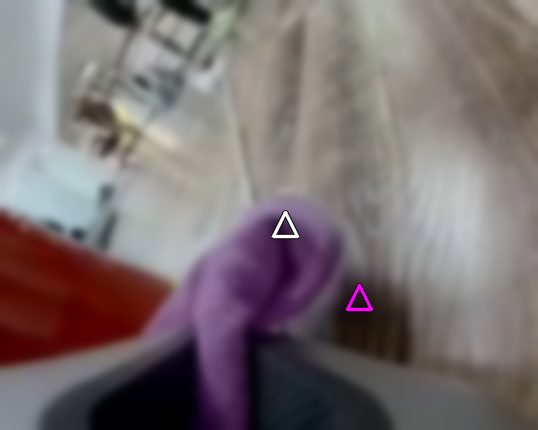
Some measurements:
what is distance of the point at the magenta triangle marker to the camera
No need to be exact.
Approximately 5 in.
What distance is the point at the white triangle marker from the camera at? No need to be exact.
About 4 in.
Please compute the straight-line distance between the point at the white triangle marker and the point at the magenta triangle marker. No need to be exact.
They're about 2 in apart.
